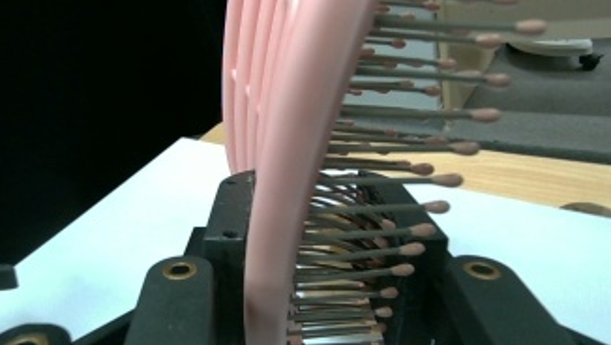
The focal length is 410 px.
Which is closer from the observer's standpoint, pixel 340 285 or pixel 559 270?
pixel 340 285

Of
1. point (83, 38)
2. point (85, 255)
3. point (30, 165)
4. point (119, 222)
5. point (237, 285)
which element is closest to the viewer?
point (237, 285)

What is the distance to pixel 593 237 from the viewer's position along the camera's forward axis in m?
0.337

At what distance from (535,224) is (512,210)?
2.2 cm

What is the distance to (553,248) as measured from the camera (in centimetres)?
33.7

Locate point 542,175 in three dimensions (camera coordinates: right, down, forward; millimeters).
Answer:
(240, 3, 433)

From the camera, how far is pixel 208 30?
1.484m

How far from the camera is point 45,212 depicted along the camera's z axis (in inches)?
45.96

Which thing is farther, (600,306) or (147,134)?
(147,134)

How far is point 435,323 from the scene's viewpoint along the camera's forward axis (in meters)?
0.080

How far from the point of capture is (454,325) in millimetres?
69

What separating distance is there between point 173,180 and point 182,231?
0.391 ft

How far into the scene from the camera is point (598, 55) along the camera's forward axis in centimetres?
167.1

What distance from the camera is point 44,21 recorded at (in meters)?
1.093

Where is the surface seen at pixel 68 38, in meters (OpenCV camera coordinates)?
(-0.703, -0.398, 1.156)

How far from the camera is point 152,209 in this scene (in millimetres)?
519

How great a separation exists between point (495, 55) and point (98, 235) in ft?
6.511

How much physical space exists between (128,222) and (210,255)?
18.96 inches

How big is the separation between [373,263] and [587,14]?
142.3 cm

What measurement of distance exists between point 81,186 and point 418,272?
1394 mm

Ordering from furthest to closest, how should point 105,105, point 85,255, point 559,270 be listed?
point 105,105
point 85,255
point 559,270

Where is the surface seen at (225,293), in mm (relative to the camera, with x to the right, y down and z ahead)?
(-15, 23, 76)
